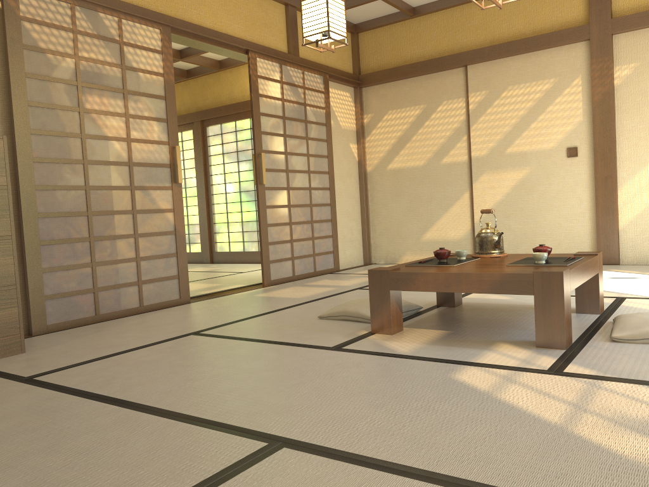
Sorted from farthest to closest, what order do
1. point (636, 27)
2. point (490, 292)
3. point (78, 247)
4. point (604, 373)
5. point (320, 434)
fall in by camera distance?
point (636, 27)
point (78, 247)
point (490, 292)
point (604, 373)
point (320, 434)

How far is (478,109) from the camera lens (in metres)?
6.24

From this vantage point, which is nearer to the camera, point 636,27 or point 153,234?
point 153,234

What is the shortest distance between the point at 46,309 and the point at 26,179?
2.80 ft

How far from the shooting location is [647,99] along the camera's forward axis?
5307 mm

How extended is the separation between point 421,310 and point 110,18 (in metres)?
3.07

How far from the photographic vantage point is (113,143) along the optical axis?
13.5ft

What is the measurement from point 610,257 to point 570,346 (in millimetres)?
3442

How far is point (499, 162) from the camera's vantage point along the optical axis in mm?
6157

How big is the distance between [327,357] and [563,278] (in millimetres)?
1116

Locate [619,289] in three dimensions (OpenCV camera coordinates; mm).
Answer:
(2115, 329, 4029)

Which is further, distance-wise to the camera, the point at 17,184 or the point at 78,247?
the point at 78,247

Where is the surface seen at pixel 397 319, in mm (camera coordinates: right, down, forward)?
(397, 411, 3047)

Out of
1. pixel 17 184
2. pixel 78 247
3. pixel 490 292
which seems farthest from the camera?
pixel 78 247

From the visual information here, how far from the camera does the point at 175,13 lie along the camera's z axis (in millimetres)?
4747

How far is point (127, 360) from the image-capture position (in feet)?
9.13

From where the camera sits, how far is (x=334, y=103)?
6686 mm

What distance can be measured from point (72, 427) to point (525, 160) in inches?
209

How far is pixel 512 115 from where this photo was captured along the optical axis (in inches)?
238

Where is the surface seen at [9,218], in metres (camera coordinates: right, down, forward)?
(-1.71, -0.14, 3.04)

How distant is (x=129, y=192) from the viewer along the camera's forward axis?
13.9ft

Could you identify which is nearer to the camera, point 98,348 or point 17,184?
point 98,348

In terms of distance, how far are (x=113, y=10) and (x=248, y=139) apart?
4.13 meters
